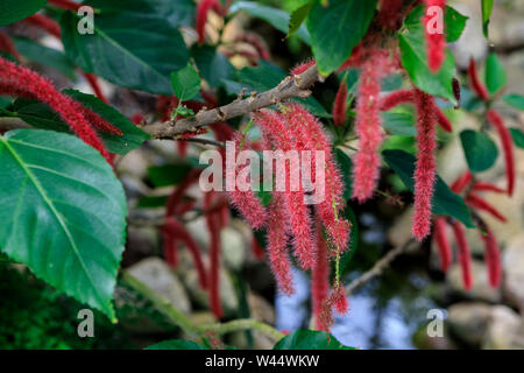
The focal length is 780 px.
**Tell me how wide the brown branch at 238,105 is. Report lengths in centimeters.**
1.5 cm.

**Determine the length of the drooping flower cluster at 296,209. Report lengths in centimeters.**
22.5 cm.

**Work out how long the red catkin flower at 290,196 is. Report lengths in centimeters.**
15.6 cm.

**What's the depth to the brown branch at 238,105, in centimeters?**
81.5 cm.

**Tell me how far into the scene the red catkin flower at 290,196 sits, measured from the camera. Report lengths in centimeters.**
75.2 cm.

